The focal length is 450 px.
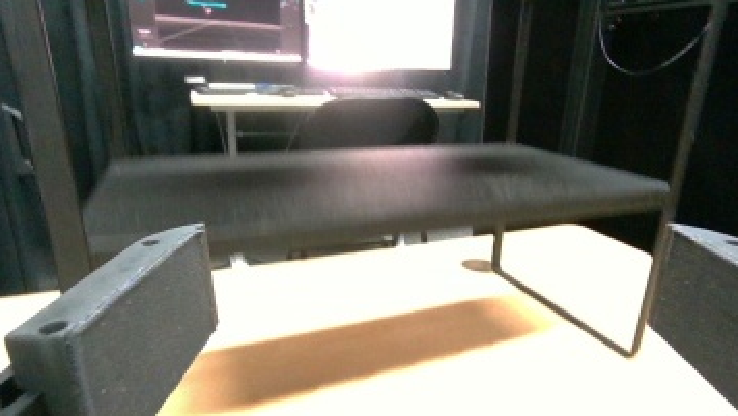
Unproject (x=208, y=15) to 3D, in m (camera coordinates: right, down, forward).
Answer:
(-0.648, -0.780, 1.849)

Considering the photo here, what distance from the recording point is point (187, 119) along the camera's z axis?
208.3 centimetres

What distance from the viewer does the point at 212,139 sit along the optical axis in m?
2.076

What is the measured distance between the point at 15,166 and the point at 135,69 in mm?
789

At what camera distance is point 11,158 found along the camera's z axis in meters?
1.338

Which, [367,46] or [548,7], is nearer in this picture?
[548,7]

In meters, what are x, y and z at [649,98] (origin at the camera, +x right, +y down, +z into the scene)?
(0.828, -0.324, 1.293)

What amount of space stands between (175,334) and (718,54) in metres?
1.426

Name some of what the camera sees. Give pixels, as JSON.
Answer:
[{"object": "chair", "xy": [361, 121]}]

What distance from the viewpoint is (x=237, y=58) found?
1934 millimetres

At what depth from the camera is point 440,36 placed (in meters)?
2.102

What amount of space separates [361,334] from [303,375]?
0.331ft

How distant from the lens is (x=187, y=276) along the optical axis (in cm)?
8.8

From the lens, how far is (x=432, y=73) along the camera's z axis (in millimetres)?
2307

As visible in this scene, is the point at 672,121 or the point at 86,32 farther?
the point at 86,32

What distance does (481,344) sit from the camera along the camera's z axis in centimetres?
55.0

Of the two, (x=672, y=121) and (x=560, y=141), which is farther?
(x=560, y=141)

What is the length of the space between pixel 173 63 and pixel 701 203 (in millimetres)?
2034
